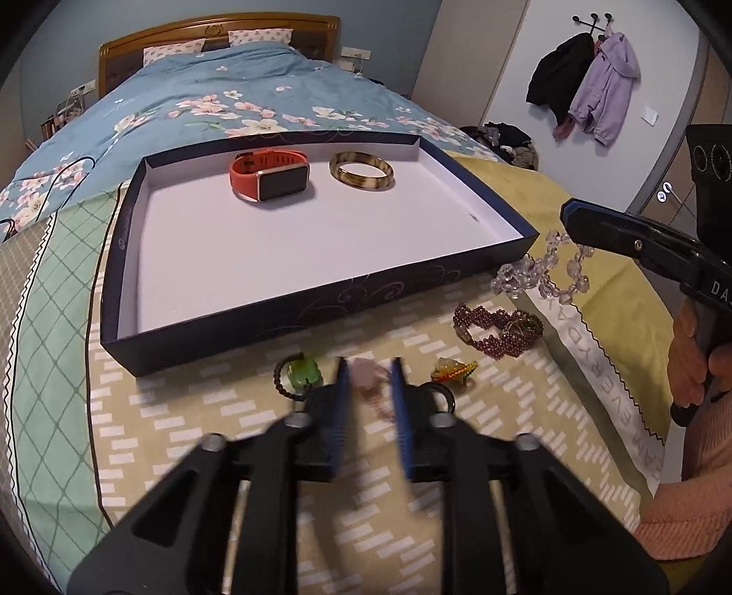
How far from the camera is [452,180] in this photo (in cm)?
27.6

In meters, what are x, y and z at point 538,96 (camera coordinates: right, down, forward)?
(0.993, -1.160, 1.106)

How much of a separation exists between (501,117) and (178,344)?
6.952 ft

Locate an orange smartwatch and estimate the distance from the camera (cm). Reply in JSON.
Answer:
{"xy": [270, 176], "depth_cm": 18.1}

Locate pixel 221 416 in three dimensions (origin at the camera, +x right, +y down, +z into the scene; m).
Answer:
(-0.064, 0.052, 0.102)

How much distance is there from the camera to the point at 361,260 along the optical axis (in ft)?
0.589

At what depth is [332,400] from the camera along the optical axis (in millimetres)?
90

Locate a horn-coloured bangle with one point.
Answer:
[362, 170]

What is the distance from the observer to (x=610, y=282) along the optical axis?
0.847 feet

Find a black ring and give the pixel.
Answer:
(444, 392)

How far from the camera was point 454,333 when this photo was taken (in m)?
0.160

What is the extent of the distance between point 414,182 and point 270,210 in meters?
0.152

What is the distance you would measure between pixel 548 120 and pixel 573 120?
18.9cm

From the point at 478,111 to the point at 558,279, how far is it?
2.039 metres

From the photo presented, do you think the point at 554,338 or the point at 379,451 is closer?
the point at 379,451

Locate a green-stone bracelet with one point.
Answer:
[300,373]

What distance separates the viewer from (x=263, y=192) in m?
0.186

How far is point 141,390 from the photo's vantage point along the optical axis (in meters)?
0.095

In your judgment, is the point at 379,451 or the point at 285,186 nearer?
the point at 379,451

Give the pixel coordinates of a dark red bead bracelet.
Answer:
(499, 327)

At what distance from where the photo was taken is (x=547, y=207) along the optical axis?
34.3 cm

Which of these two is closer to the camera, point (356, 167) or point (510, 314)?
point (510, 314)

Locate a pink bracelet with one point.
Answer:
[373, 380]
